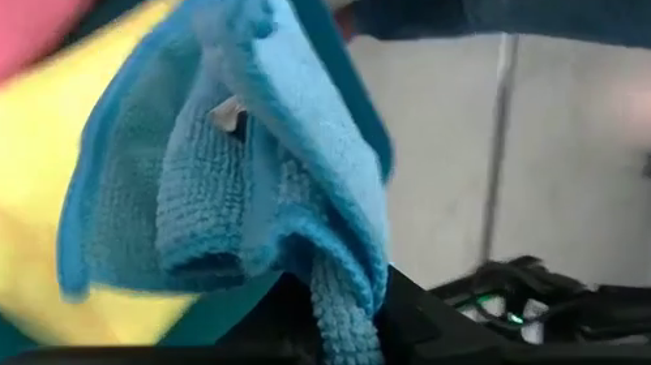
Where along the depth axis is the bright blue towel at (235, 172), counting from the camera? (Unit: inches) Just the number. 3.6
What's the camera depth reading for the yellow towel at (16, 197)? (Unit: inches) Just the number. 5.6
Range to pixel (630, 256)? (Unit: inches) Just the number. 90.3
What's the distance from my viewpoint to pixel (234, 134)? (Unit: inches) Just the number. 3.7
